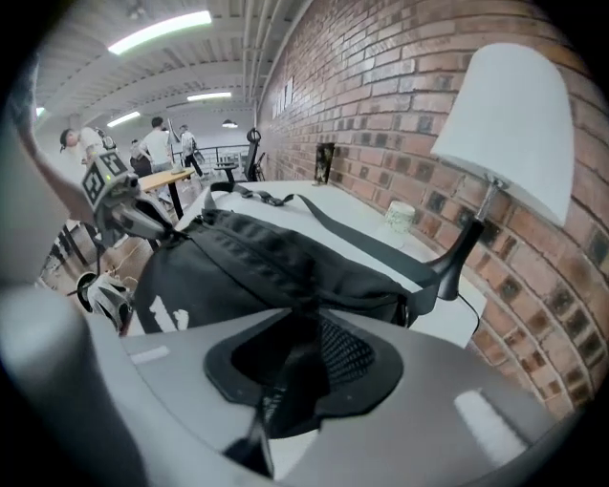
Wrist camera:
> By how much does the camera's distance to the spot at column 307, row 165 exceed its distance to the spot at column 186, row 237?
[a] 30 in [b] 50 in
[a]
> By how much does the camera's distance to the spot at column 307, row 210 exceed its distance to the spot at column 283, row 258?
[a] 9 in [b] 31 in [c] 16 in
[a]
> By how much does the camera's distance to the spot at column 271, row 135 exceed its distance to the spot at column 224, row 316?
[a] 76 in [b] 48 in [c] 31 in
[a]
> Distance from the spot at column 307, row 210 to the spot at column 271, row 135?
[a] 34 in [b] 20 in [c] 57 in [d] 96 in
[d]
> How much distance separates the camera from the spot at column 321, row 200?
[a] 7 in [b] 11 in [c] 19 in
[c]
> Can you estimate how far the spot at column 283, row 258 is from the spot at column 186, row 237?
[a] 7 in [b] 4 in
[a]
